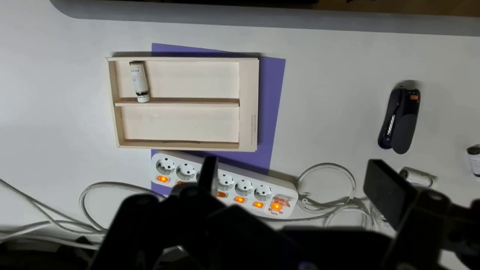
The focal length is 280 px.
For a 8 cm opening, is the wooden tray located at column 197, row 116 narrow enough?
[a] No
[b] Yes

[a]

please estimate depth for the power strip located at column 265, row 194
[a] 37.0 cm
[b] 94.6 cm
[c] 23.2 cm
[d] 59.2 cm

[d]

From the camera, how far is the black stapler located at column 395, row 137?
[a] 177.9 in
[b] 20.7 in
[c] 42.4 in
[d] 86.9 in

[b]

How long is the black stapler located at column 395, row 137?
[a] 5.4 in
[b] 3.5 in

[a]

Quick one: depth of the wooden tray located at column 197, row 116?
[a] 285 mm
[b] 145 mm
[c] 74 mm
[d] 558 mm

[d]

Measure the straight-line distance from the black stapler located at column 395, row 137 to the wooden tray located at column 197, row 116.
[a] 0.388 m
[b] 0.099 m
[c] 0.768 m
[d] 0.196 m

[a]

